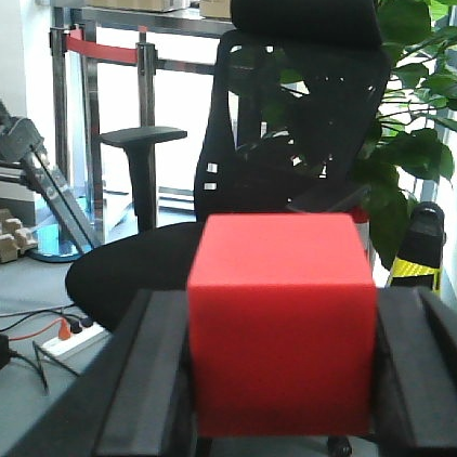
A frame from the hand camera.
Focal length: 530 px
Give me the range from the camera to the magnetic block located at (283, 316). [inches] Answer: Approximately 3.4in.
Determine the physical width of the magnetic block located at (283, 316). [inches] Answer: Approximately 1.2in.
